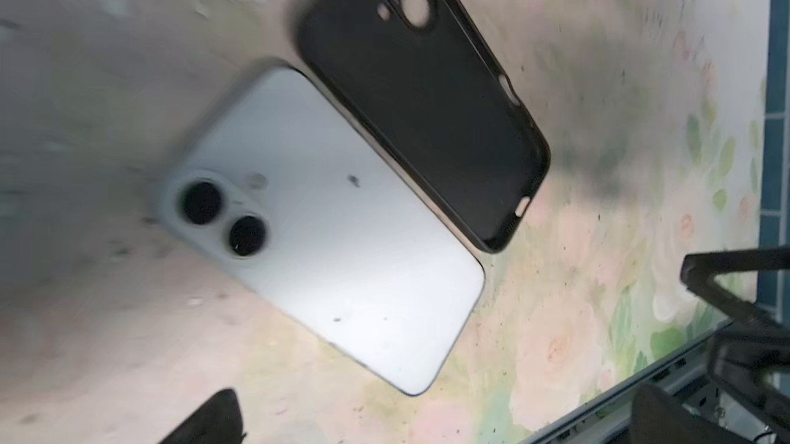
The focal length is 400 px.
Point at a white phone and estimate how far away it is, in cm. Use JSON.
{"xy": [285, 198], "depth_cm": 16.0}
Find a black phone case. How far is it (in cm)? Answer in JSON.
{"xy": [415, 80], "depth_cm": 19.4}
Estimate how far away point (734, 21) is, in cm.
42.7
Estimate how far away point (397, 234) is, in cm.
19.1
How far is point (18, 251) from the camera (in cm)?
11.7
